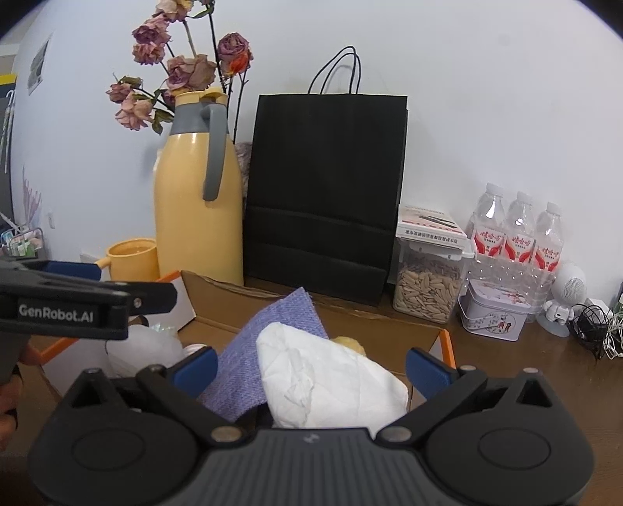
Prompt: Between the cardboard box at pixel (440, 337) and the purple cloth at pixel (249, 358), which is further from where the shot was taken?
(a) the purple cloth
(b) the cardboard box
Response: (b) the cardboard box

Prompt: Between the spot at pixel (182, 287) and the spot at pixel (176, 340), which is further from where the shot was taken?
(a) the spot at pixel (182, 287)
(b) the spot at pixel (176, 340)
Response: (a) the spot at pixel (182, 287)

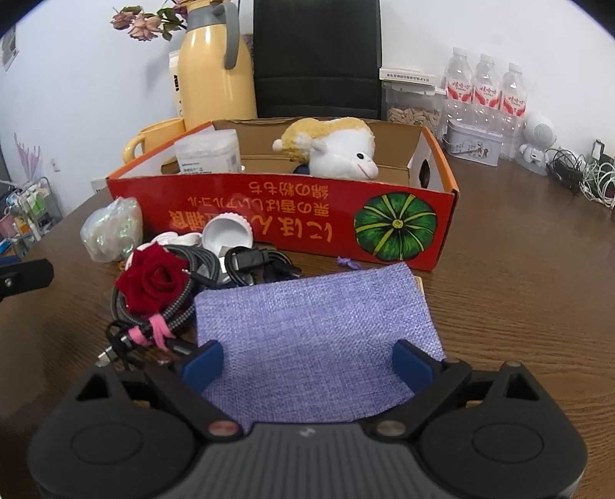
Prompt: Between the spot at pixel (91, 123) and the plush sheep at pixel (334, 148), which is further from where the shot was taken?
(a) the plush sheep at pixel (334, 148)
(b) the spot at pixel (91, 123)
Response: (b) the spot at pixel (91, 123)

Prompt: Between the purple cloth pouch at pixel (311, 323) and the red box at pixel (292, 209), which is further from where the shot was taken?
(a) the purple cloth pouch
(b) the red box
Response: (b) the red box

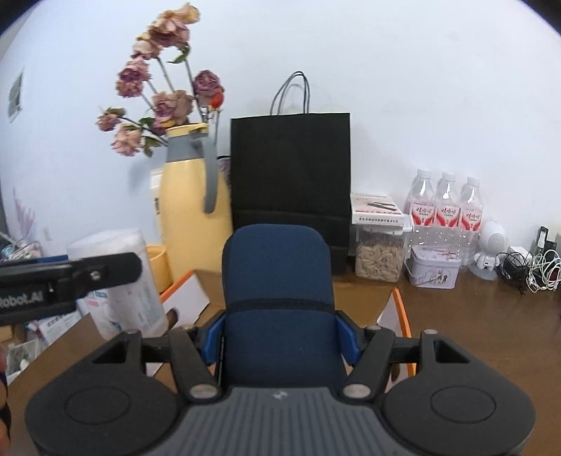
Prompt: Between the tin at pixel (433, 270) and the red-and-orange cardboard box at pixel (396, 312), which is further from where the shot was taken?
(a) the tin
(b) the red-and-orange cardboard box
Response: (a) the tin

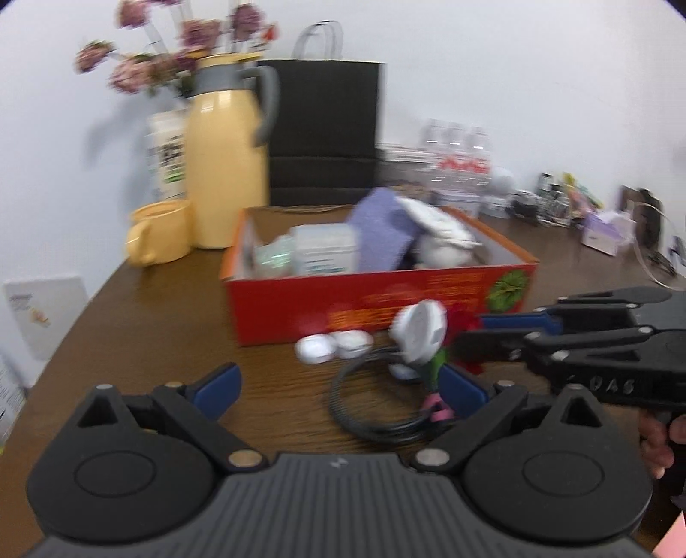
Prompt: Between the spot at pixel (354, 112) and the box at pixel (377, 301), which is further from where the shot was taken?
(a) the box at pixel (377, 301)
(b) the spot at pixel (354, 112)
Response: (b) the spot at pixel (354, 112)

